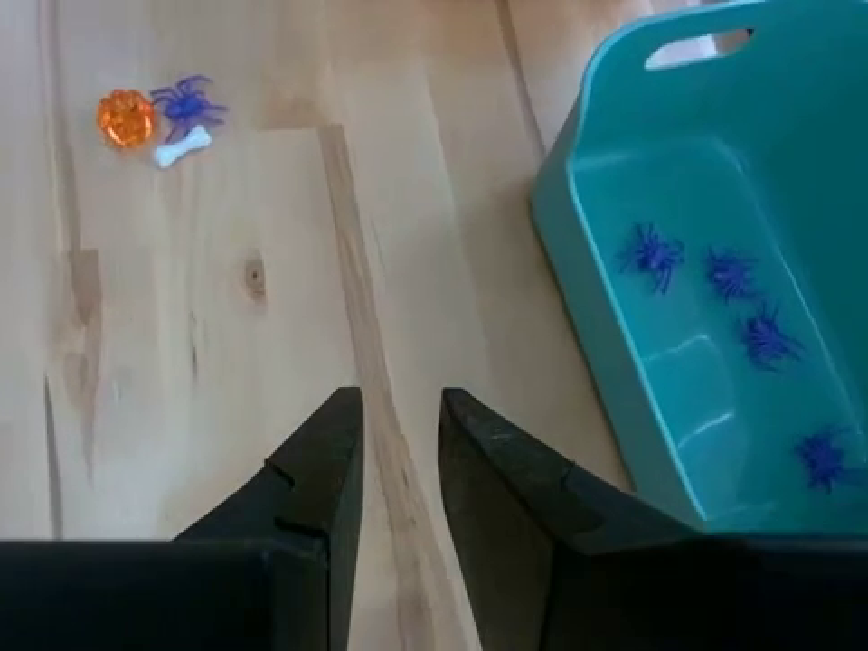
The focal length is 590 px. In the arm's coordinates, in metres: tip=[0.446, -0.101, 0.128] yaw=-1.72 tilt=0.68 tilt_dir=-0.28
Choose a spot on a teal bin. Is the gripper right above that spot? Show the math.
Teal bin: pixel (751, 154)
Going straight down, the gripper lands at: (348, 467)
Offset right in the image ~ 0.192 m
Offset up in the image ~ 0.145 m
Image right, in the arm's axes = (cos(yaw), sin(yaw)) = (cos(-1.72), sin(-1.72)) = (-0.149, -0.989)
Image up, in the arm's axes = (-sin(yaw), cos(yaw)) = (0.989, -0.149)
Move = offset right * image right + offset up * image up = 0.192 * (-0.149, -0.989) + 0.145 * (0.989, -0.149) = (0.115, -0.211) m
New position = tip + move = (0.446, -0.101) + (0.115, -0.211) = (0.561, -0.312) m
Distance to move = sqrt(0.115**2 + (-0.211)**2) = 0.240 m
Lined up (within 0.02 m)? 0.240 >= 0.02, so no
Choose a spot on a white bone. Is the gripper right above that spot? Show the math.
White bone: pixel (169, 152)
Going straight down, the gripper lands at: (348, 467)
Offset right in the image ~ -0.078 m
Offset up in the image ~ 0.127 m
Image right, in the arm's axes = (cos(yaw), sin(yaw)) = (cos(-1.72), sin(-1.72)) = (-0.149, -0.989)
Image up, in the arm's axes = (-sin(yaw), cos(yaw)) = (0.989, -0.149)
Move = offset right * image right + offset up * image up = -0.078 * (-0.149, -0.989) + 0.127 * (0.989, -0.149) = (0.137, 0.058) m
New position = tip + move = (0.446, -0.101) + (0.137, 0.058) = (0.583, -0.043) m
Distance to move = sqrt(0.137**2 + 0.058**2) = 0.149 m
Lined up (within 0.02 m)? 0.149 >= 0.02, so no
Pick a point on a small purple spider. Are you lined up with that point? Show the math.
Small purple spider: pixel (188, 109)
Going straight down, the gripper lands at: (348, 467)
Offset right in the image ~ -0.072 m
Offset up in the image ~ 0.149 m
Image right, in the arm's axes = (cos(yaw), sin(yaw)) = (cos(-1.72), sin(-1.72)) = (-0.149, -0.989)
Image up, in the arm's axes = (-sin(yaw), cos(yaw)) = (0.989, -0.149)
Move = offset right * image right + offset up * image up = -0.072 * (-0.149, -0.989) + 0.149 * (0.989, -0.149) = (0.158, 0.049) m
New position = tip + move = (0.446, -0.101) + (0.158, 0.049) = (0.604, -0.052) m
Distance to move = sqrt(0.158**2 + 0.049**2) = 0.165 m
Lined up (within 0.02 m)? 0.165 >= 0.02, so no
